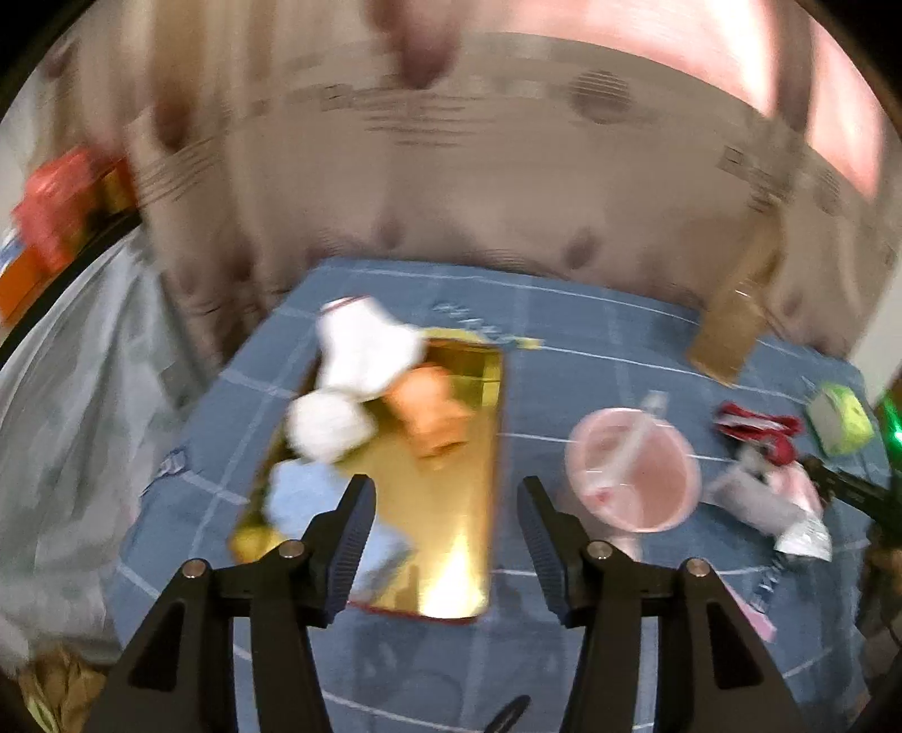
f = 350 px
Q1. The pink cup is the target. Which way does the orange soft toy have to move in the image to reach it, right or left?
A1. right

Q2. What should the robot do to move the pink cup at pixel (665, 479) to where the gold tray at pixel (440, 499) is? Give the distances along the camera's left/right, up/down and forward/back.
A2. 17.2 centimetres to the left, 2.1 centimetres down and 5.3 centimetres forward

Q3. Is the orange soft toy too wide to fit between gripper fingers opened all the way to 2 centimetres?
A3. yep

